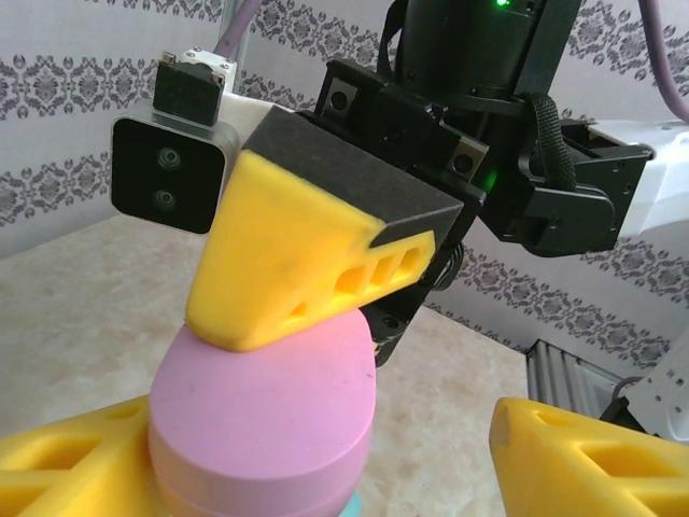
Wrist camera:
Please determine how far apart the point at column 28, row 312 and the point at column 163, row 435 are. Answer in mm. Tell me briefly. Around 519 millimetres, point to point.
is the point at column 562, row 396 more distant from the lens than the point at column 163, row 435 Yep
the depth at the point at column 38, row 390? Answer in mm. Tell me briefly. It's about 401 millimetres away.
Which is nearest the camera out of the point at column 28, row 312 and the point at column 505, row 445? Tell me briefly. The point at column 505, row 445, it seems.
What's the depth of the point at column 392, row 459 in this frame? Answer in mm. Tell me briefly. It's about 464 millimetres away.
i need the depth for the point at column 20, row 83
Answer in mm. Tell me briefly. About 469 millimetres from the camera.
